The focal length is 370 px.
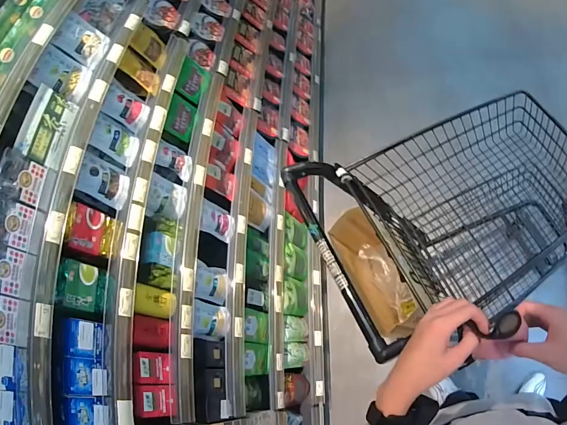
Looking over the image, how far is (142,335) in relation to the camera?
83.0 centimetres

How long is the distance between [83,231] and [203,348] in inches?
19.43

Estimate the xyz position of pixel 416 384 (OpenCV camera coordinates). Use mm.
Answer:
(147, 195, 366)

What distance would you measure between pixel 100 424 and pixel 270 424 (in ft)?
2.357

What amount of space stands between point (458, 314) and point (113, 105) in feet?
3.098

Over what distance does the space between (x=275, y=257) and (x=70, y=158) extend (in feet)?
3.019

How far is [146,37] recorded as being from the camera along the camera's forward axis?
1024 millimetres

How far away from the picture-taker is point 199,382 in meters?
0.963

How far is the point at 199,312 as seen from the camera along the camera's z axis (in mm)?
1032

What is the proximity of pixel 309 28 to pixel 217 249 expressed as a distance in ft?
5.741

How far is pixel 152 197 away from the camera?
0.992 meters

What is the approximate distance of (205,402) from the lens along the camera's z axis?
3.129 feet

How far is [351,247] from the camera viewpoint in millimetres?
952

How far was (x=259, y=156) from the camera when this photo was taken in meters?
1.558

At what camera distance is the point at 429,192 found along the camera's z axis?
96.7cm

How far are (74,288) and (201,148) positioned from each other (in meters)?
0.618

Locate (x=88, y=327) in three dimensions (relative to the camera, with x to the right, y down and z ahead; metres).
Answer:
(-0.441, 0.227, 0.703)

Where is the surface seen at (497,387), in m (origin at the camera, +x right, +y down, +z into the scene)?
(0.835, 0.688, 1.161)
